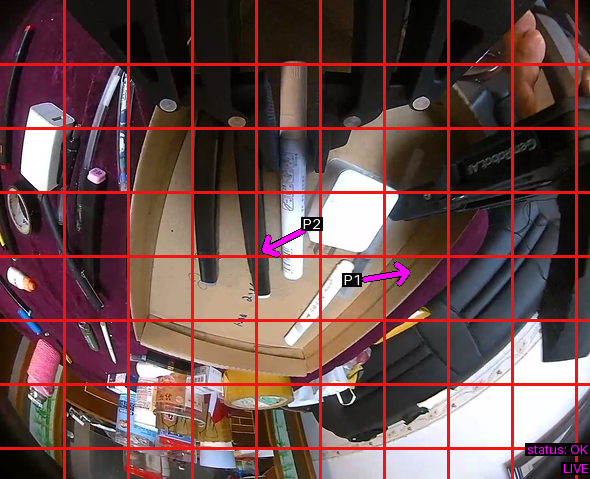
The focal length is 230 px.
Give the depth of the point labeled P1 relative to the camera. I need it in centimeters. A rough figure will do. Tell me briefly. It's about 18 centimeters away.
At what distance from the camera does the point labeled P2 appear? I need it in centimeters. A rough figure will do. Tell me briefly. Its depth is about 15 centimeters.
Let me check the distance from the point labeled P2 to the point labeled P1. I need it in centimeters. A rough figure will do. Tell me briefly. Roughly 13 centimeters.
